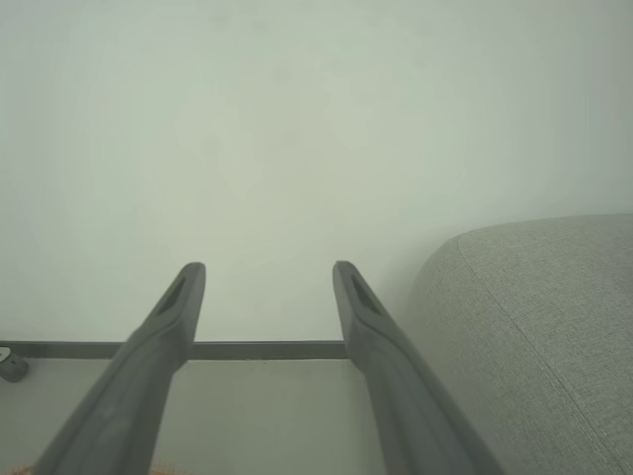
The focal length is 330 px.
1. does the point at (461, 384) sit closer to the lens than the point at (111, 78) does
yes
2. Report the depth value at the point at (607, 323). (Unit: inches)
10.0 inches
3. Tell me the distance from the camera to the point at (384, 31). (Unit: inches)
15.0 inches
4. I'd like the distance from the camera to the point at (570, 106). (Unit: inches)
16.6 inches
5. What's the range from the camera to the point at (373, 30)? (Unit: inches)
15.0 inches
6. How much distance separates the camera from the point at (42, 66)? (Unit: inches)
15.1 inches
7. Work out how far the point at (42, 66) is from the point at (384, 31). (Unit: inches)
16.8 inches
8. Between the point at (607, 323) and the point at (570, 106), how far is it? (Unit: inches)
11.5 inches
